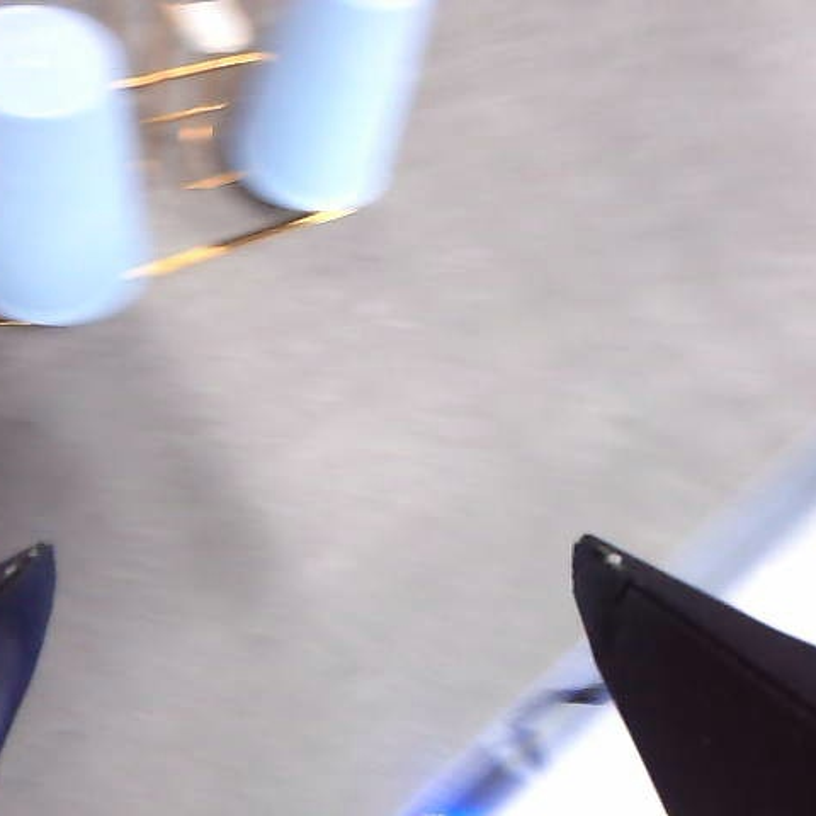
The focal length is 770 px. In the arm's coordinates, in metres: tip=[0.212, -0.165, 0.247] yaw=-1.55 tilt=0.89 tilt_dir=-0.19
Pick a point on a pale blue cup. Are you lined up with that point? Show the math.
Pale blue cup: pixel (39, 152)
Spot straight below the gripper: (178, 733)
Offset right in the image: about -0.078 m
Offset up in the image: about 0.178 m
Image right, in the arm's axes = (cos(yaw), sin(yaw)) = (cos(-1.55), sin(-1.55)) = (0.021, -1.000)
Image up, in the arm's axes = (-sin(yaw), cos(yaw)) = (1.000, 0.021)
Move = offset right * image right + offset up * image up = -0.078 * (0.021, -1.000) + 0.178 * (1.000, 0.021) = (0.176, 0.082) m
Target = tip + move = (0.212, -0.165) + (0.176, 0.082) = (0.388, -0.083) m
Length of the move = sqrt(0.176^2 + 0.082^2) = 0.194 m
Lined up (within 0.02 m)? 0.194 >= 0.02, so no
